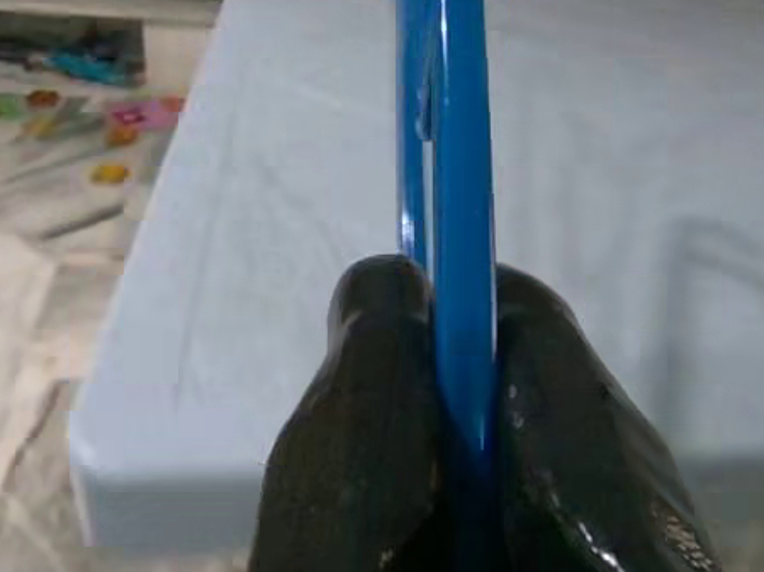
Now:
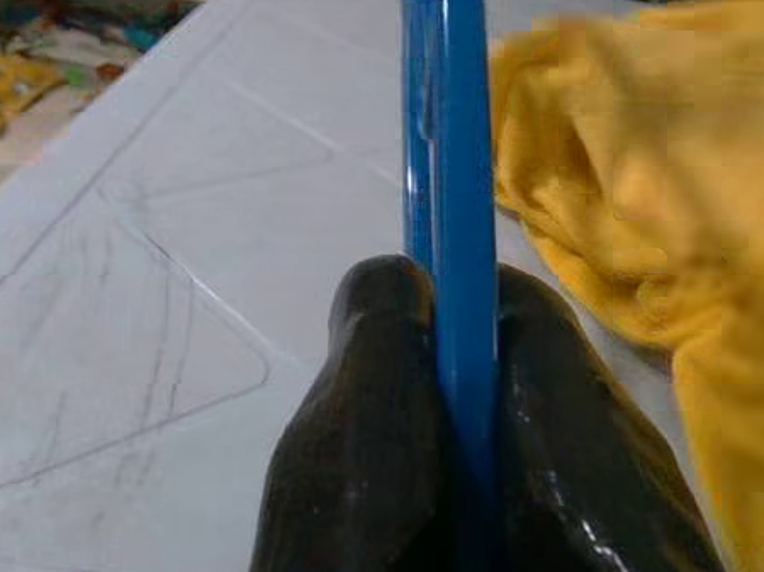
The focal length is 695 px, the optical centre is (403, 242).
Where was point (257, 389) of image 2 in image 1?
hidden
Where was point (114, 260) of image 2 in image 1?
[273, 218]
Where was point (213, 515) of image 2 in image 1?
hidden
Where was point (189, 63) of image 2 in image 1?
[235, 69]
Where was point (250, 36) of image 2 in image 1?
[269, 41]
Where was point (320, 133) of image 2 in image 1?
[367, 112]
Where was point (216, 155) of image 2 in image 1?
[299, 137]
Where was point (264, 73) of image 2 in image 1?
[298, 70]
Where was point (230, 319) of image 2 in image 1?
[377, 246]
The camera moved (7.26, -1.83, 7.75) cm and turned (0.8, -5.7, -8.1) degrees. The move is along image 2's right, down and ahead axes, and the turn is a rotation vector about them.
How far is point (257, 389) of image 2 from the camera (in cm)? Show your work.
Same point in image 1: hidden, so can't triangulate
Estimated depth ≈ 19.7 cm
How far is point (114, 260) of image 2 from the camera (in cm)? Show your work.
Same point in image 1: (273, 218)
Lens distortion: small
Corrected for the turn = (273, 218) rotated by (-0.8, 5.7, 8.1) degrees = (347, 215)
Parallax in x = 347 - 114 = 233 px
Pixels from centre = 347 - 403 = -56 px
Depth = (focal length × move right - pixels from centre × move ahead) / parallax = (695 × 7.26 - (-56) × 7.75) / 233 = (5045.7 - (-434)) / 233 = 5479.7 / 233 = 23.5 cm
